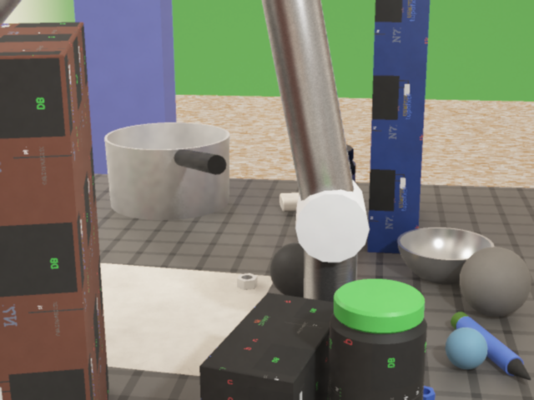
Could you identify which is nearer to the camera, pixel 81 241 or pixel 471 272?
pixel 81 241

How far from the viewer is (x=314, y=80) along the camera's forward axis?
25.81 inches

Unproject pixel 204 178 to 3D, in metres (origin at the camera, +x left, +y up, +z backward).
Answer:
(0.082, 0.028, -1.096)

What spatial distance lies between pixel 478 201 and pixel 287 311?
0.597 metres

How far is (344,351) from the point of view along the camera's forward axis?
1.829ft

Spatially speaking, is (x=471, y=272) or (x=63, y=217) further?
(x=471, y=272)

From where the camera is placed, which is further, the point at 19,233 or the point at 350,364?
the point at 350,364

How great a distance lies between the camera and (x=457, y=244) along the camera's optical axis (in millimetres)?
932

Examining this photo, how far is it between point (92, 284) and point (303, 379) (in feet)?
0.505

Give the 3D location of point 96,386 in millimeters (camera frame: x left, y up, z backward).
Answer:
(109, -119, -533)

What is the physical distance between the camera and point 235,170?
3642 millimetres

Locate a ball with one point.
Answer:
(466,348)

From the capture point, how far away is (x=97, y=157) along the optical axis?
2.443m

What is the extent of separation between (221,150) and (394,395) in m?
0.607

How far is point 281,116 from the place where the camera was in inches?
187.69

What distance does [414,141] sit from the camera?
928mm

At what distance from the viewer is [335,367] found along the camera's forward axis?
569 millimetres

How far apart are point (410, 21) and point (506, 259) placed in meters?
0.279
